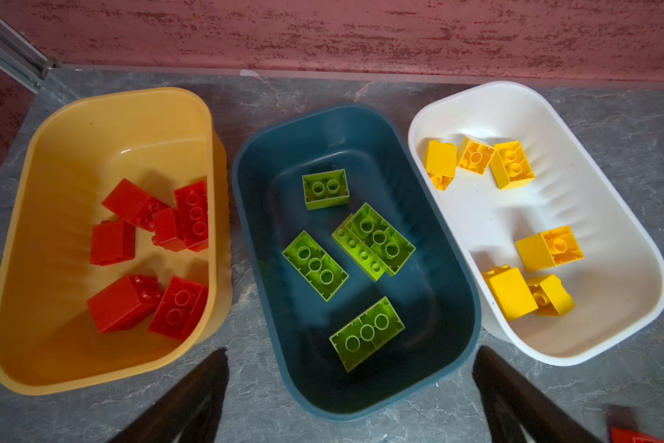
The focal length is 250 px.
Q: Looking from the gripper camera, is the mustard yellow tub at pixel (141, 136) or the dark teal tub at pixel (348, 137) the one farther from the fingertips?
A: The mustard yellow tub.
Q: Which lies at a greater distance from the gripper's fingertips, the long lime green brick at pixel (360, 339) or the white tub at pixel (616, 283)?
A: The white tub.
